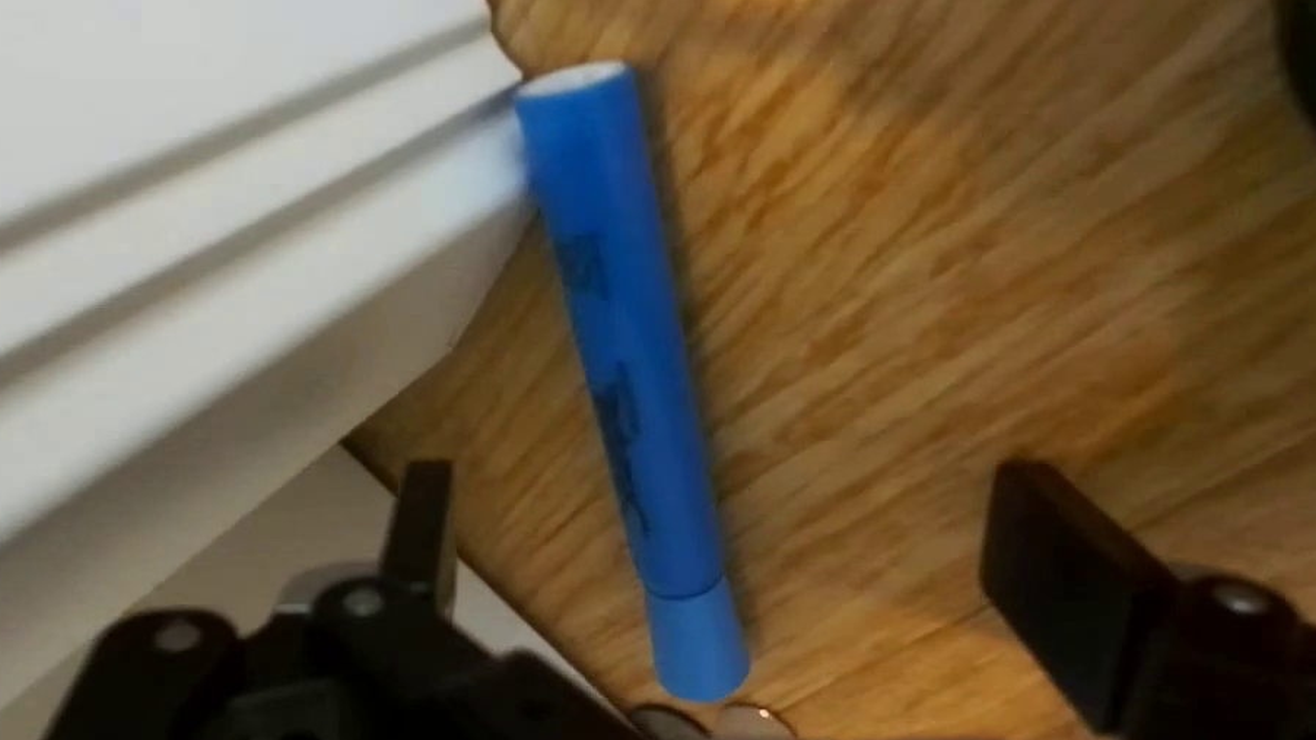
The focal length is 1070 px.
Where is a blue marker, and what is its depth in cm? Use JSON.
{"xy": [577, 107], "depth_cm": 15.4}
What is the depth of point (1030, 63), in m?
0.133
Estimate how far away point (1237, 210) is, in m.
0.129
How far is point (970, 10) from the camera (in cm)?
13.3
